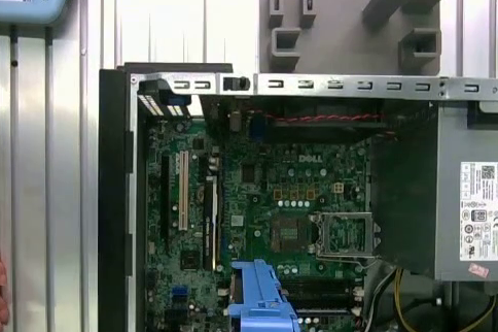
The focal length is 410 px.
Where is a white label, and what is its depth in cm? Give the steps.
Position in the image: (486, 181)
Edges: (486, 162), (486, 260)
Size in the image = 260 - 162 = 98 px
Physical size ≈ 7.7 cm
Distance = focal length * physical size / size in the image = 410 * 7.7 / 98 = 32.2 cm
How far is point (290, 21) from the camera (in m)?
0.464
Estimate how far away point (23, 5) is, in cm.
43.0
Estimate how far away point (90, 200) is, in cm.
47.2
